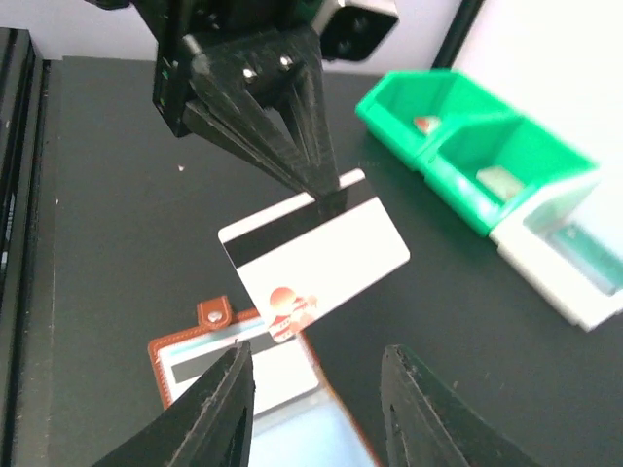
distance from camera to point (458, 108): 570 mm
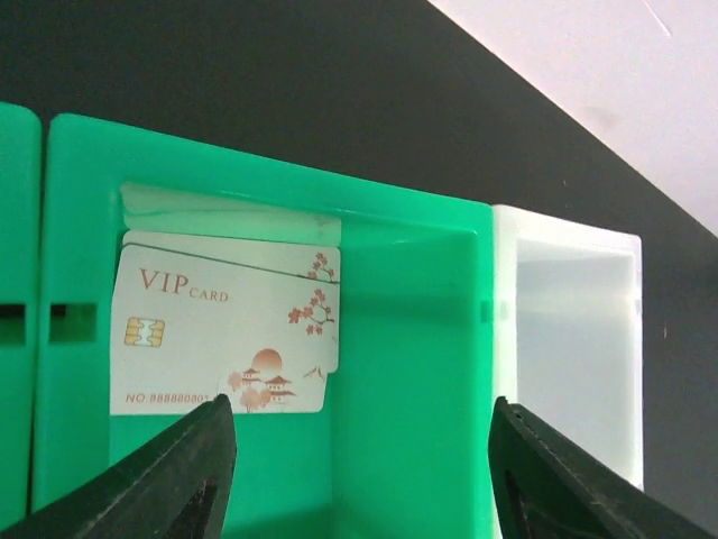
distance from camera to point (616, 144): 364 mm
